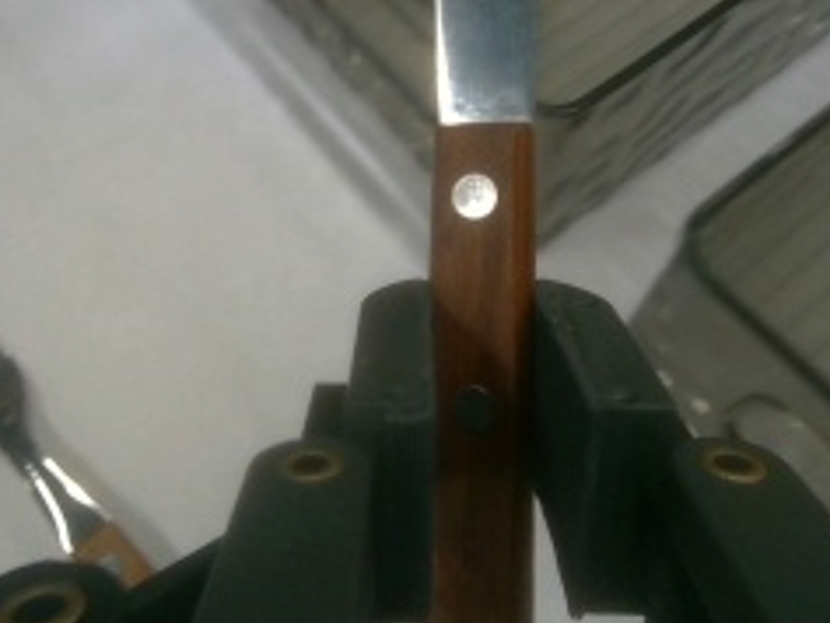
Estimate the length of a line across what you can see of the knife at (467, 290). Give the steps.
Physical span ~ 1.1 cm
Edge pixels: (432, 290), (530, 291)
Span in the image = sqrt((530 - 432)**2 + (291 - 290)**2) = 98 px
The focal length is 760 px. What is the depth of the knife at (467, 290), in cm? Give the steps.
Distance = focal length * physical span / span in the image = 760 * 1.1 / 98 = 8.5 cm
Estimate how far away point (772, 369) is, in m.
0.19
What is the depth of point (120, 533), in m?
0.20
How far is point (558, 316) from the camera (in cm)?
8.4
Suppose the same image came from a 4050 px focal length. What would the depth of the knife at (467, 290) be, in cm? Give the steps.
Distance = focal length * physical span / span in the image = 4050 * 1.1 / 98 = 45.5 cm
